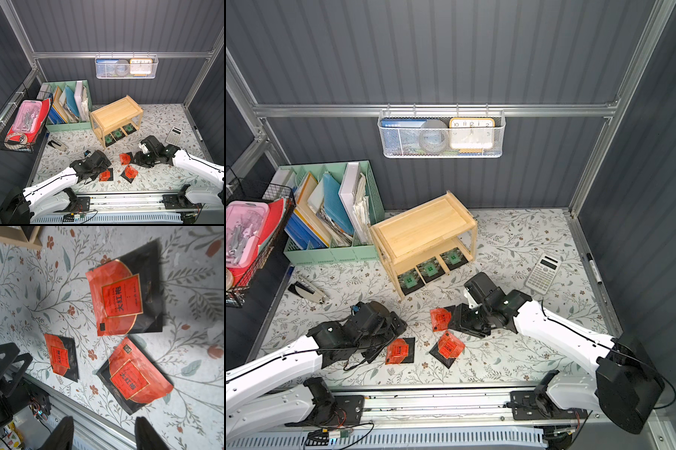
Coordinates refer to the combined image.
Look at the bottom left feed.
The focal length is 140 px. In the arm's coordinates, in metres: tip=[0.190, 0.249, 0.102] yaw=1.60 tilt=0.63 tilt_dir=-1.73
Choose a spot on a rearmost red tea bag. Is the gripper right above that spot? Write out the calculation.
Rearmost red tea bag: pixel (123, 298)
Going straight down, the gripper lands at: (150, 368)
Error right in the picture: about -0.039 m
Error up in the picture: about 0.074 m
Picture right, in the arm's axes = (cos(yaw), sin(yaw)) = (cos(1.60), sin(1.60)) = (-0.029, 1.000)
Picture up, in the arm's axes = (-sin(yaw), cos(yaw)) = (-1.000, -0.029)
Move = error right * picture right + error up * picture up = -0.039 * (-0.029, 1.000) + 0.074 * (-1.000, -0.029) = (-0.073, -0.041) m
Target = tip + move = (0.190, 0.249) + (-0.073, -0.041) = (0.117, 0.208) m
Length of the move = sqrt((-0.073)^2 + (-0.041)^2) = 0.084 m
Lined up (within 0.02 m)? 0.084 >= 0.02, so no
